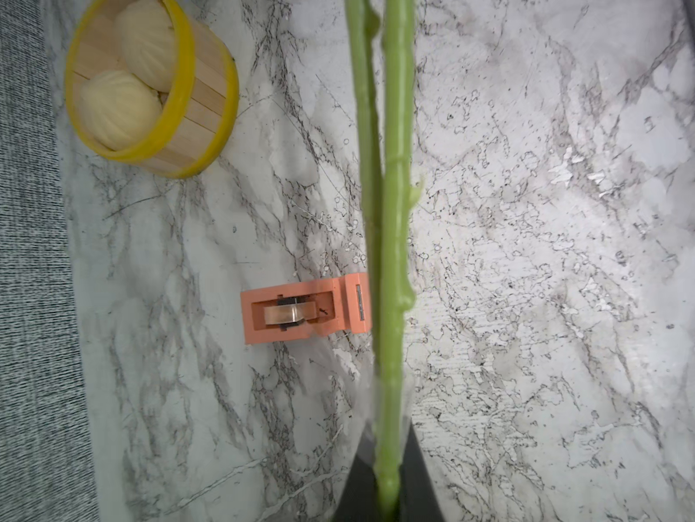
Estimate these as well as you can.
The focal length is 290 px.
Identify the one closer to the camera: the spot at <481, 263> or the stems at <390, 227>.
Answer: The stems at <390, 227>.
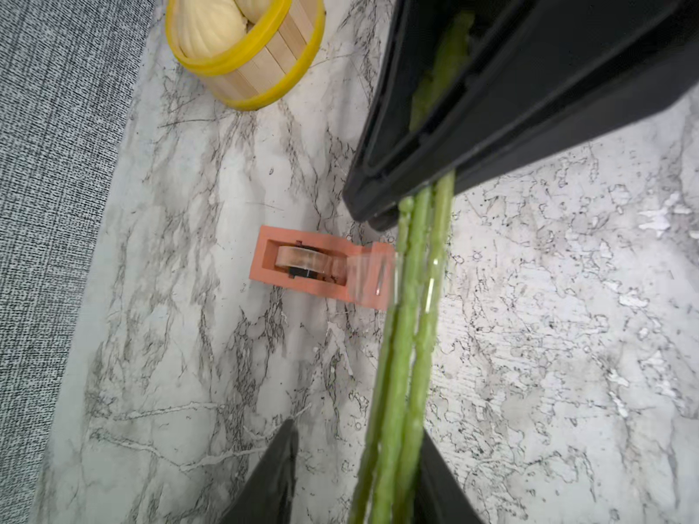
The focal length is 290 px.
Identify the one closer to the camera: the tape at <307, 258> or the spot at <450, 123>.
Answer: The spot at <450, 123>.
